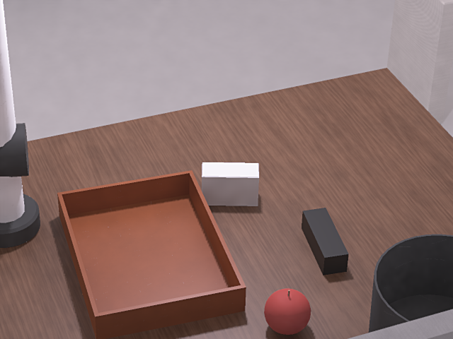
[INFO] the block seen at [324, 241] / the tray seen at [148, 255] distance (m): 0.27
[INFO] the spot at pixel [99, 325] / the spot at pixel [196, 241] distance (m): 0.25
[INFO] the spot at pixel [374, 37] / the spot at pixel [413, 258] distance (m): 2.49
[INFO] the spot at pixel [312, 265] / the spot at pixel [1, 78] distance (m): 0.54
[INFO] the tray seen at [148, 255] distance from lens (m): 1.76
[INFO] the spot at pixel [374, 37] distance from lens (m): 4.06
